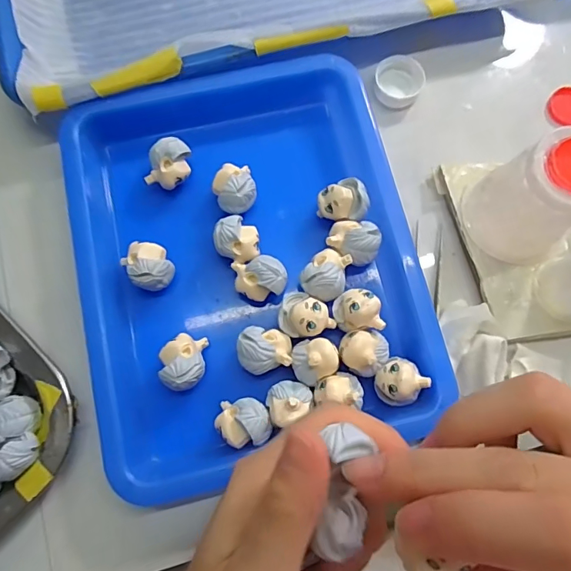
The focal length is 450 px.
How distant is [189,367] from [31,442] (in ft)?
0.275

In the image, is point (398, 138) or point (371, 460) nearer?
point (371, 460)

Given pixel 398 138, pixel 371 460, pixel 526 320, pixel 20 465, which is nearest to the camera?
pixel 371 460

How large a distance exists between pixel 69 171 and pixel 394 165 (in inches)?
7.44

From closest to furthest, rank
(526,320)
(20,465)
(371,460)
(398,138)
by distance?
(371,460), (20,465), (526,320), (398,138)

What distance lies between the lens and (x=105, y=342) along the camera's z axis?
0.749ft

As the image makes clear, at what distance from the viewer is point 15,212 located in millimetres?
270

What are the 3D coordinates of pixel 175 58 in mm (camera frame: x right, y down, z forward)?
(-62, -127, 253)

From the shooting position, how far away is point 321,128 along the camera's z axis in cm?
28.0

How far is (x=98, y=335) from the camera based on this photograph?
0.747ft

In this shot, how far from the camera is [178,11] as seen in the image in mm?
298

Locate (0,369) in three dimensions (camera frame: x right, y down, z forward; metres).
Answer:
(-0.147, 0.044, 0.233)

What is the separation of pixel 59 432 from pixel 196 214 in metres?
0.137

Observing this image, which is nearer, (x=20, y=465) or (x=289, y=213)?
(x=20, y=465)

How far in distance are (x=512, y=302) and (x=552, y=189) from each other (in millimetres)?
71

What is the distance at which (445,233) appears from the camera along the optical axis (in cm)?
26.9

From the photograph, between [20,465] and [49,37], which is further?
[49,37]

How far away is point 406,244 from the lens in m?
0.241

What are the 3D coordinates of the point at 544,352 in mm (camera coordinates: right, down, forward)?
(142, 37, 249)

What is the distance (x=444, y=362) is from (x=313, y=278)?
79 millimetres

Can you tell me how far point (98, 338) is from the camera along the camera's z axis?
22.7cm

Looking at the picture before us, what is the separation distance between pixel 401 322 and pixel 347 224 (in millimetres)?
61

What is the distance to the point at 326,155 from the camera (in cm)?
27.7
